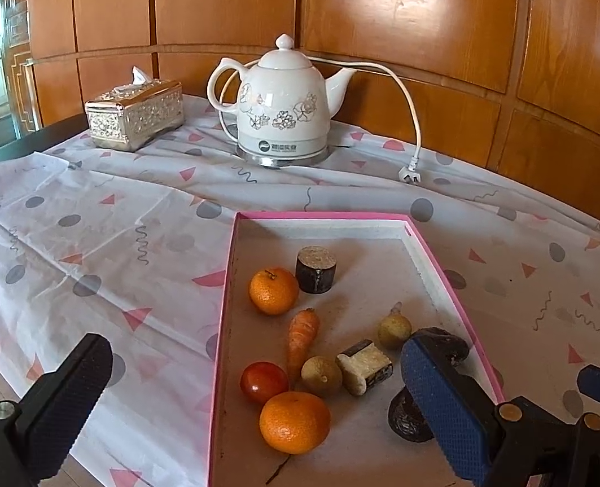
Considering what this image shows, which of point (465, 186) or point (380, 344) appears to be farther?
point (465, 186)

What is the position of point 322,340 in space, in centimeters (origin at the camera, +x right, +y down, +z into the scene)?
(1.9, 7.6, 26.4)

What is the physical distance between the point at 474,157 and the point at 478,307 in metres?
0.34

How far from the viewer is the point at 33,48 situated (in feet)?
2.92

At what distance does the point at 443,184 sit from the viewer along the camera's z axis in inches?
20.49

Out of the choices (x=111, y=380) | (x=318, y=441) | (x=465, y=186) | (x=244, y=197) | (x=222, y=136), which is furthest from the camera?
(x=222, y=136)

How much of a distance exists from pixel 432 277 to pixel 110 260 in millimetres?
319

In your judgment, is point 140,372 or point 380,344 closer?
point 140,372

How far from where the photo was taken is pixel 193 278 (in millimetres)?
312

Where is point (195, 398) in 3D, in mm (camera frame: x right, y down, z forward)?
(-69, 107, 213)

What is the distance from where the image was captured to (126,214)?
0.39 m

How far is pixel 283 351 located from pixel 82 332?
0.17 metres

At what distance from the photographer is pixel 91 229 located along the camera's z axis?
0.36 metres

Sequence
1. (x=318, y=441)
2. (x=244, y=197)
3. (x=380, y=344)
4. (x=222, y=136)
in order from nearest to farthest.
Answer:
(x=318, y=441) < (x=380, y=344) < (x=244, y=197) < (x=222, y=136)

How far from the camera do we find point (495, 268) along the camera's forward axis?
36.7cm

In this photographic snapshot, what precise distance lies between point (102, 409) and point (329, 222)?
27.8 centimetres

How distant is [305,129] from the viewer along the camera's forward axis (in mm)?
496

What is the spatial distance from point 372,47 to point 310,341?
502mm

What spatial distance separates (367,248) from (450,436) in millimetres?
292

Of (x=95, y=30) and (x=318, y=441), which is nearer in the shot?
(x=318, y=441)

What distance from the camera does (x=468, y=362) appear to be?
0.775 ft

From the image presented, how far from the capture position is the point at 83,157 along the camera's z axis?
0.52m

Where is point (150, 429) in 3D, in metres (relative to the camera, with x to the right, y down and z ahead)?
(-0.095, 0.125, 0.191)
